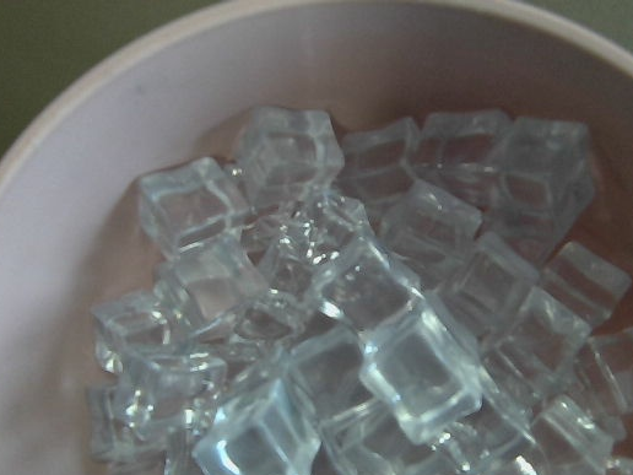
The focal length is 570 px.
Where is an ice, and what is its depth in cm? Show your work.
Position in the image: (191, 203)
Edge pixels: (140, 224), (235, 186)
Size in the image = sqrt((235 - 140)^2 + (224 - 186)^2) = 102 px
Real size ≈ 3.0 cm
Distance from the camera = focal length * real size / size in the image = 570 * 3.0 / 102 = 16.8 cm
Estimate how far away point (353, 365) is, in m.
0.160
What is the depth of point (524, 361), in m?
0.162
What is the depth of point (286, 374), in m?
0.159
